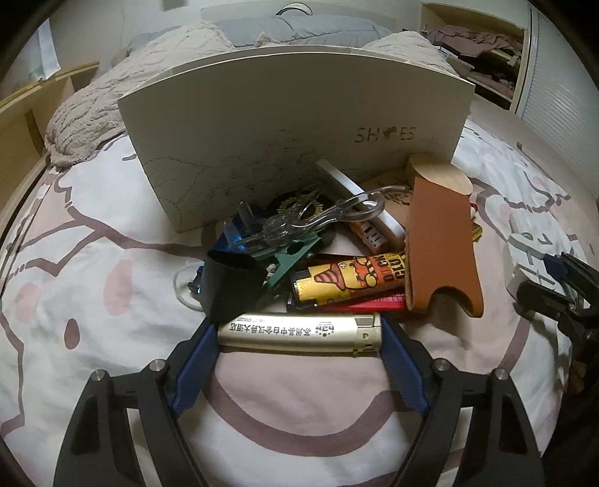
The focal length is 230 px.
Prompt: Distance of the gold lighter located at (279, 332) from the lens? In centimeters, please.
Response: approx. 10.2 cm

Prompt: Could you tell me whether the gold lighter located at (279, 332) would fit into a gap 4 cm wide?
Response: yes

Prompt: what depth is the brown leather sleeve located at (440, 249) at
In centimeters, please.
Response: approx. 10.8 cm

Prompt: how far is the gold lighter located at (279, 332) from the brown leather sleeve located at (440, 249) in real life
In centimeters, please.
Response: approx. 9.4 cm

